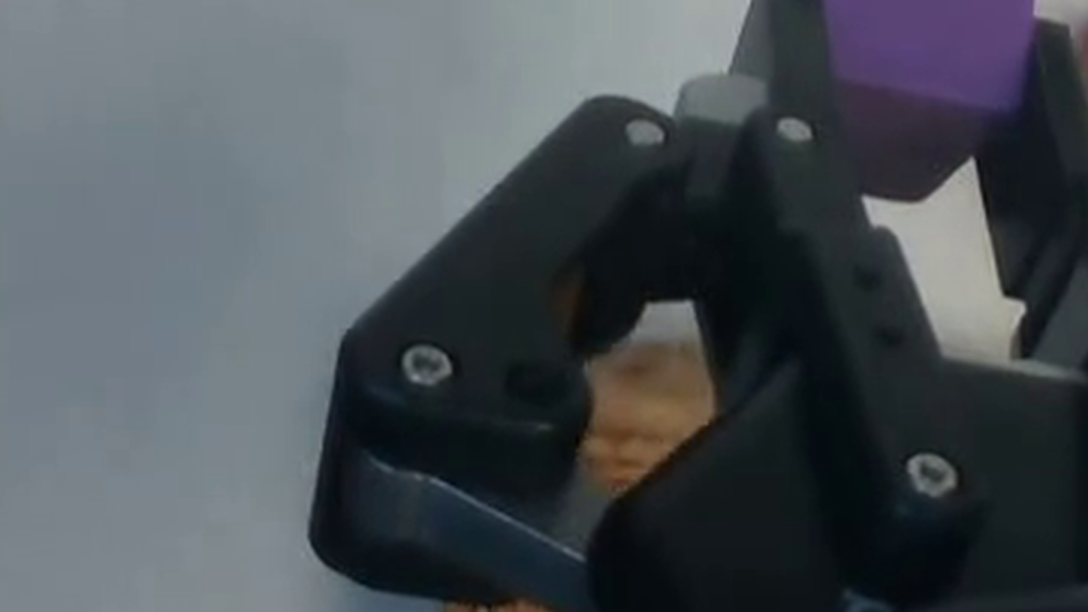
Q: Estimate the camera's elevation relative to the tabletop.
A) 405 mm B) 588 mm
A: A
